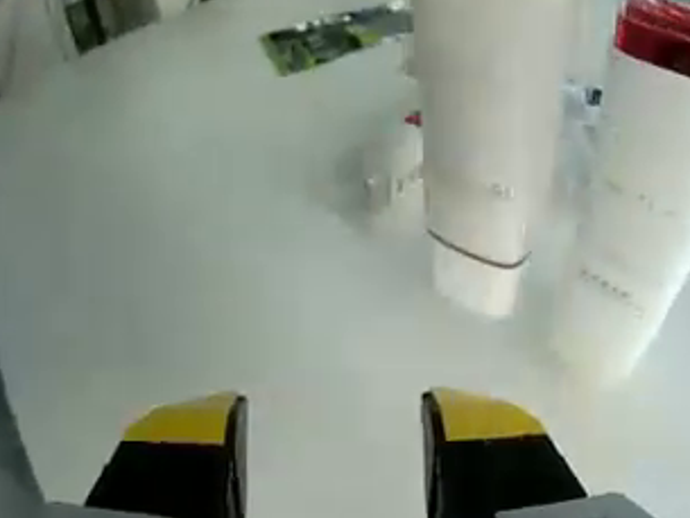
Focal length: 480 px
Q1. Could you check which is nearer to the camera, the red-collared pump bottle @ x=659, y=154 or the tall white tube @ x=489, y=30?
A1. The red-collared pump bottle.

Q2. In three-dimensional space, how far apart are pixel x=152, y=37 and the tall white tube @ x=489, y=30 in centimeters? No need to be exact.
A2. 54 centimetres.

Q3. I need to know which is nearer the camera, pixel x=277, y=5 or pixel x=444, y=10.
A3. Pixel x=444, y=10.

Q4. depth from camera for pixel x=605, y=259
(Unit: centimeters) No need to be exact.
A4. 12 centimetres.

Q5. What's the distance to pixel x=152, y=37 from the camera position in centimeters? No need to be exact.
A5. 52 centimetres.

Q6. For my depth test, please say which of pixel x=424, y=317 and pixel x=548, y=419 is the farther object.
A6. Pixel x=424, y=317.

Q7. How far away does pixel x=182, y=35 sit from the point where this was shot in centimeters? No need to be exact.
A7. 50 centimetres.

